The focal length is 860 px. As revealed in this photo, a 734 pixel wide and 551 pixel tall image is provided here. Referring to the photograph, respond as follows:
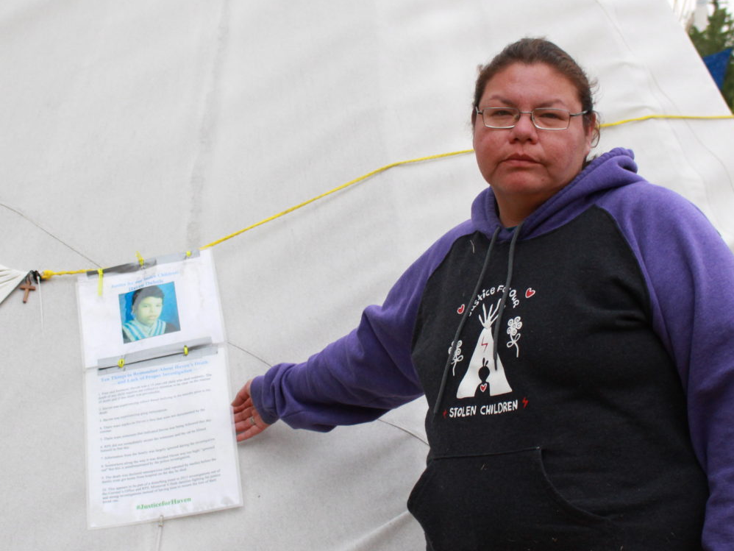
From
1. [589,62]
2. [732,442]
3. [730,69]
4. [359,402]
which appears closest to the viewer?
[732,442]

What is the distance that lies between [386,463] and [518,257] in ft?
2.48

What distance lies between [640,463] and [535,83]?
0.59 m

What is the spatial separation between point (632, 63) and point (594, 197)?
117 centimetres

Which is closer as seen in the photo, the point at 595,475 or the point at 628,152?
the point at 595,475

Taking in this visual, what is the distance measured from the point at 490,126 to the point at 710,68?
406cm

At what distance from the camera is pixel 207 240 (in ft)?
6.98

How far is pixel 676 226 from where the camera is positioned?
4.00 ft

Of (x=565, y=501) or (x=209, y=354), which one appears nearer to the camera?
(x=565, y=501)

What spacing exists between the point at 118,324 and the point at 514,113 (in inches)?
44.4

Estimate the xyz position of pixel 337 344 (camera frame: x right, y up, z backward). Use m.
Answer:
(-0.06, -0.14, -1.75)

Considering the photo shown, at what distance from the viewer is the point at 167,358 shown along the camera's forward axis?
2009 mm

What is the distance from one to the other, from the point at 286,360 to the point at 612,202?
95 centimetres

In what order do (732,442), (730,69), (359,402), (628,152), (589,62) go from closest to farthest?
1. (732,442)
2. (628,152)
3. (359,402)
4. (589,62)
5. (730,69)

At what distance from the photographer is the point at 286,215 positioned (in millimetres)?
2127

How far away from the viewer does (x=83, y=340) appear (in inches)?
80.2

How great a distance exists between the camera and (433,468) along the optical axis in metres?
1.35

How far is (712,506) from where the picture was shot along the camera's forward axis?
1151 mm

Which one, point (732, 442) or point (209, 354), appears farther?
point (209, 354)

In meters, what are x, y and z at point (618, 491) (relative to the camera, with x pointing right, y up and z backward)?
(0.34, -0.29, -1.17)

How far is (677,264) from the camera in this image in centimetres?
120

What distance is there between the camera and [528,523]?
3.93ft

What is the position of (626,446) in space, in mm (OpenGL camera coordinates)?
(352, -231, -1181)
